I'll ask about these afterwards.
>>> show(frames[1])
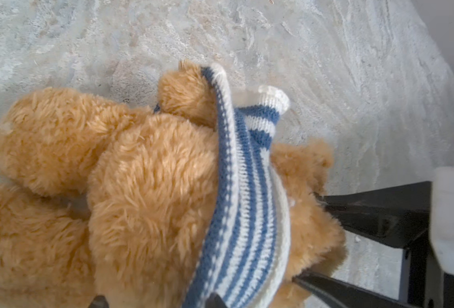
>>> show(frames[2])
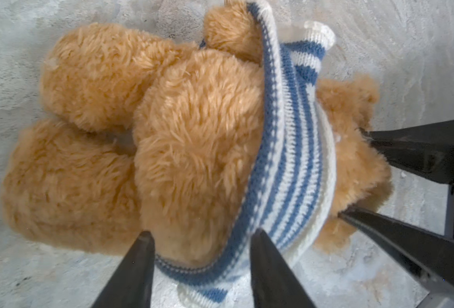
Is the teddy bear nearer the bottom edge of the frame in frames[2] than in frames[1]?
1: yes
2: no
2
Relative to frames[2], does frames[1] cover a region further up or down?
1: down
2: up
2
